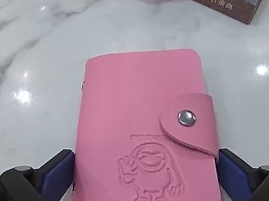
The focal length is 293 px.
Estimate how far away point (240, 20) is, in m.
0.239
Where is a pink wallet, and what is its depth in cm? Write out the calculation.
Pixel: (145, 133)
Edge pixels: (75, 141), (217, 135)
Size in pixels = sqrt((217 - 75)^2 + (141 - 135)^2) = 142 px
True size: about 7.3 cm
Depth = focal length * true size / size in pixels = 293 * 7.3 / 142 = 15.1 cm
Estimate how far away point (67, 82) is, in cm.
19.7
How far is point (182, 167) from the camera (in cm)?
13.4
